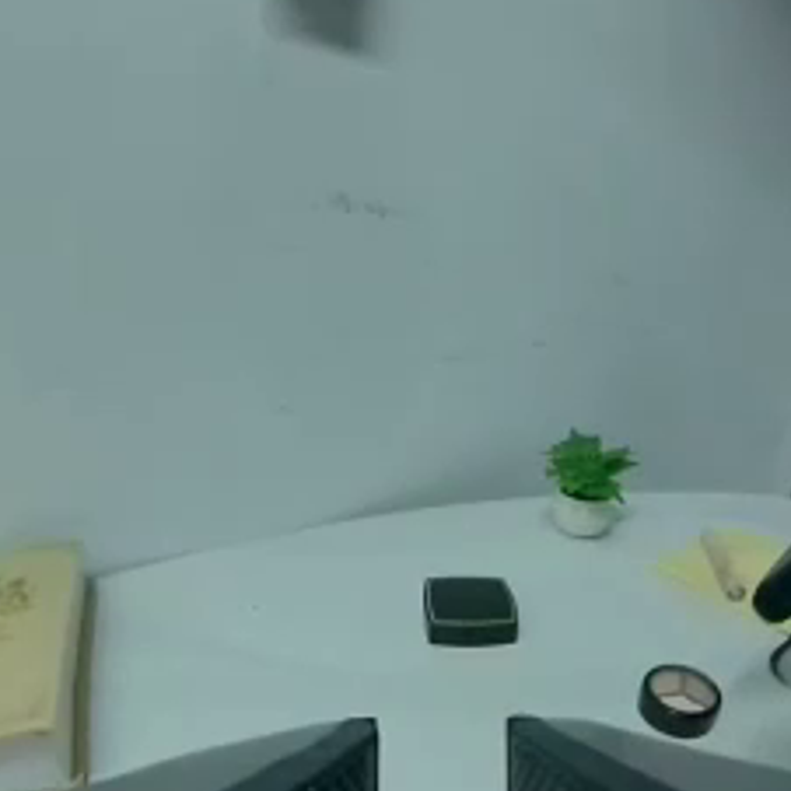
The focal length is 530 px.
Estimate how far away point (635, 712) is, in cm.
29.9
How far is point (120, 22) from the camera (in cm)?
29.2
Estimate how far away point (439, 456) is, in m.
0.607
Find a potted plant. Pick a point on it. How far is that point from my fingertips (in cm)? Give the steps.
Where the fingertips would meet: at (485, 712), depth ≈ 11.0 cm
Potted plant: at (582, 470), depth ≈ 50.3 cm
Forward = object depth − fingertip depth = 50.3 − 11.0 = 39.3 cm
Right of the fingertips ≈ 12.2 cm
Down from the fingertips ≈ -5.2 cm
Straight-line distance = √(forward² + right² + down²) = √(39.3² + 12.2² + (-5.2)²) = 41.5 cm
